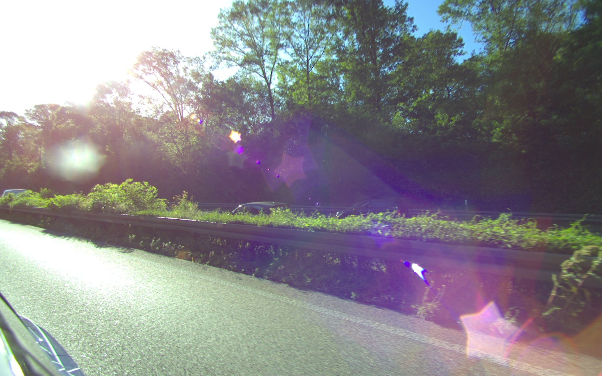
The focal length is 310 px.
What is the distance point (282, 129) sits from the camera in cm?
2748

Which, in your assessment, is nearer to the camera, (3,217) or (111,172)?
(3,217)

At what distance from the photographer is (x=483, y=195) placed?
18256mm

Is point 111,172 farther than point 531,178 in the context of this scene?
Yes

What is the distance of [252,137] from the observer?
2963cm

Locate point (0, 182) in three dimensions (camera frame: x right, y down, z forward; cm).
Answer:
(-7278, -108, 7693)

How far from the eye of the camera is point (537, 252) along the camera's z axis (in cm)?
332

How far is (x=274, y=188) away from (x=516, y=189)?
18387mm

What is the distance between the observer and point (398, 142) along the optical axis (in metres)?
22.4

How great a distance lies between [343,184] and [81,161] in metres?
46.8

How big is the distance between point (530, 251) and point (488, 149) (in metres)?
18.1

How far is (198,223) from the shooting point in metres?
7.32

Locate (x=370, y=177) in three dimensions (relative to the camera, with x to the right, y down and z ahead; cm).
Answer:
(554, -70, 2339)

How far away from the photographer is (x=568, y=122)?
49.8 ft

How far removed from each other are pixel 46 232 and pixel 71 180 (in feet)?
175

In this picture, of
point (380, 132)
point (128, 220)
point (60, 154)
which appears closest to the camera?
point (128, 220)

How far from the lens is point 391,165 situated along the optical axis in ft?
73.0

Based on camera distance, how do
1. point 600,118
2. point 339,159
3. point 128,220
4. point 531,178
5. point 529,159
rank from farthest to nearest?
point 339,159 > point 529,159 > point 531,178 > point 600,118 > point 128,220

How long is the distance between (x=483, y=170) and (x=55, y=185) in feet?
243

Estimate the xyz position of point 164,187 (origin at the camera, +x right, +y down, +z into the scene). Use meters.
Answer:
(-17.62, 0.02, 41.90)

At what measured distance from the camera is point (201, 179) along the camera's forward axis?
3597cm

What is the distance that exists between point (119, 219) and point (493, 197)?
18.8m

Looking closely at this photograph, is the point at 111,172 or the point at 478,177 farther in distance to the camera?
the point at 111,172
